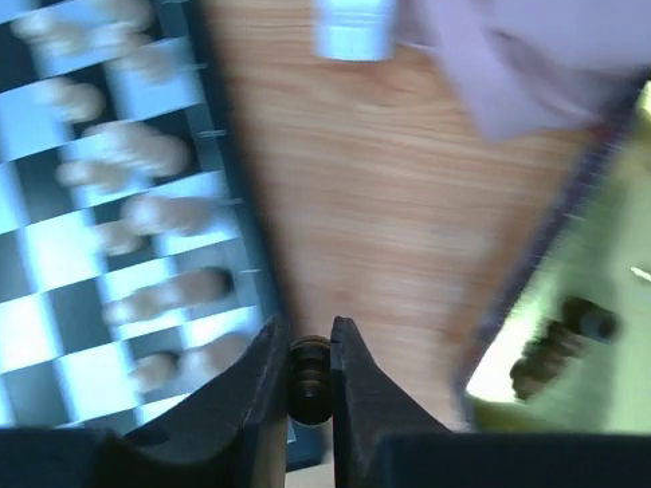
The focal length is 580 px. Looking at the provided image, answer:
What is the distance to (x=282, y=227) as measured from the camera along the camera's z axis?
0.275 meters

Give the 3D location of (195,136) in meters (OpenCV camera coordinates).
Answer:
(-0.059, -0.049, 0.262)

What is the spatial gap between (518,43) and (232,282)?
15.6 cm

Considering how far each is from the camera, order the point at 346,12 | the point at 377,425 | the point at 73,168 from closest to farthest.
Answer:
the point at 377,425
the point at 346,12
the point at 73,168

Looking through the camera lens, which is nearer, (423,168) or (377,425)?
(377,425)

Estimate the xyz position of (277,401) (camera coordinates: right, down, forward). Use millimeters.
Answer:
(-9, 29, 107)

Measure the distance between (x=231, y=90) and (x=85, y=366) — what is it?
14.7cm

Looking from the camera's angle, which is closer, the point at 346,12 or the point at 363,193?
the point at 346,12

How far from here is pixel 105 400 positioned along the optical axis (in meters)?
0.267

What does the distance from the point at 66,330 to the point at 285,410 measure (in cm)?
18.4

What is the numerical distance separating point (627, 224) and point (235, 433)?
235 mm

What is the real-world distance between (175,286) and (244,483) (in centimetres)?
19.4

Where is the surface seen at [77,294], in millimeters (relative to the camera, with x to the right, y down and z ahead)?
(-115, 23, 268)

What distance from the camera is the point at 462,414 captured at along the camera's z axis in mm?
262

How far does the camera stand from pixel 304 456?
26.0cm

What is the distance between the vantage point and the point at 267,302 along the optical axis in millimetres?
260

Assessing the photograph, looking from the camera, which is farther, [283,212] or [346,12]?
[283,212]

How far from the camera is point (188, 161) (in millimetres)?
262

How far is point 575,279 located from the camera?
259 millimetres

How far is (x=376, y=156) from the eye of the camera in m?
0.271

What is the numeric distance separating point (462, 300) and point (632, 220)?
0.084 metres

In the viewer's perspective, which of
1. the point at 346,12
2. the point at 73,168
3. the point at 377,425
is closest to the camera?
the point at 377,425

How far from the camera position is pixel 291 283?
27.5 cm
